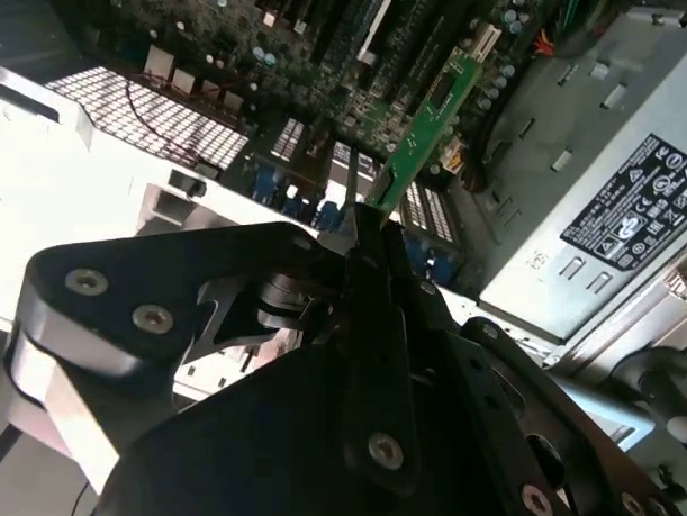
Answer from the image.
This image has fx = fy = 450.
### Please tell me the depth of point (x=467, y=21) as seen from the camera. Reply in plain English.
Approximately 31.2 cm.

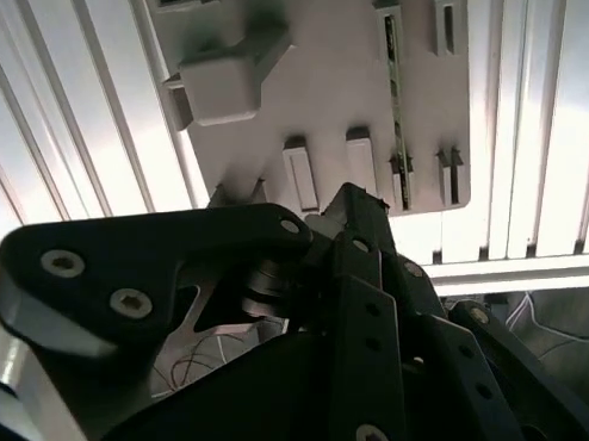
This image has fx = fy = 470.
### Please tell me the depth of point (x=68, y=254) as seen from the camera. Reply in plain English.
Approximately 8.0 cm.

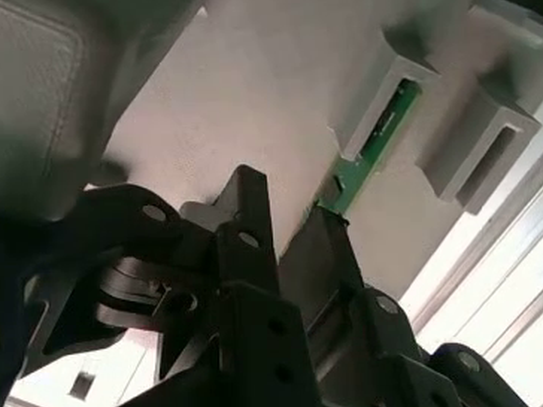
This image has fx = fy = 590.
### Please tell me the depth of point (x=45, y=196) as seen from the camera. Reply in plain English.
Approximately 7.0 cm.

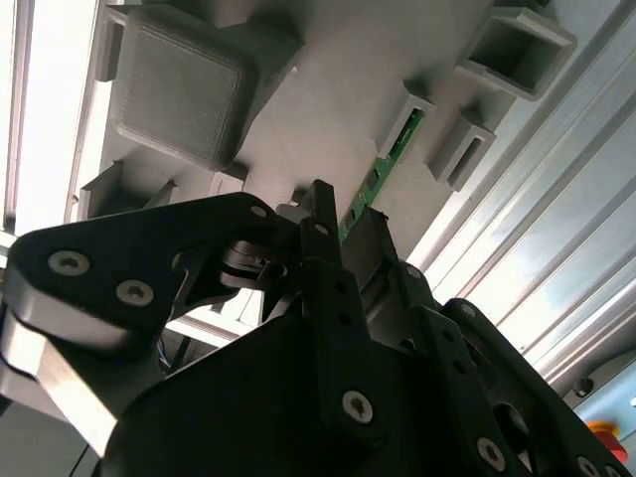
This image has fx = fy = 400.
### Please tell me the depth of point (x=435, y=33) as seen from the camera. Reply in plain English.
Approximately 19.8 cm.

